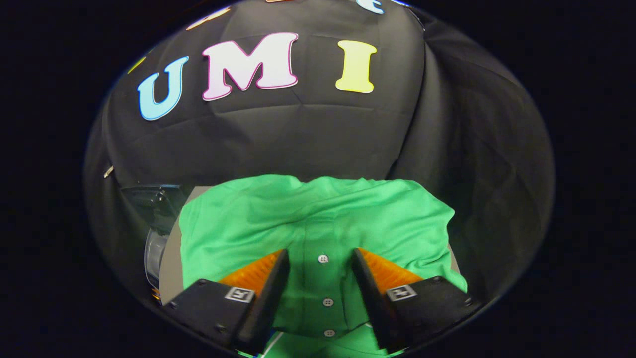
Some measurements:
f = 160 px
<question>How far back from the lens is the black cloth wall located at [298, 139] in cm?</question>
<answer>approx. 63.9 centimetres</answer>
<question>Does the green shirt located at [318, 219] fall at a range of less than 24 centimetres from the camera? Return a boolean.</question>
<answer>true</answer>
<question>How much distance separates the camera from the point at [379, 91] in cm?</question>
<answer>approx. 53.2 centimetres</answer>
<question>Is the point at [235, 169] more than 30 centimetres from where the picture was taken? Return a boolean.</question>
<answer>true</answer>
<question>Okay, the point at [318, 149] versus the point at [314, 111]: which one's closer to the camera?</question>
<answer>the point at [314, 111]</answer>
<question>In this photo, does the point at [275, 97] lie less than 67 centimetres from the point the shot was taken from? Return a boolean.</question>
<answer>true</answer>
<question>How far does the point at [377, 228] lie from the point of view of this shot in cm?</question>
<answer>approx. 14.9 centimetres</answer>
